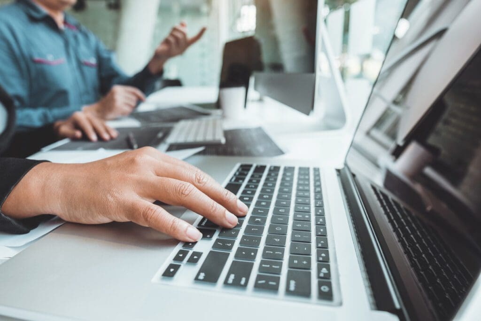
### Measure the black keyboard key near (212,266) to the laptop keyboard near (264,240), straight line. (Unit: millimetres) No need to be exact.
48 millimeters

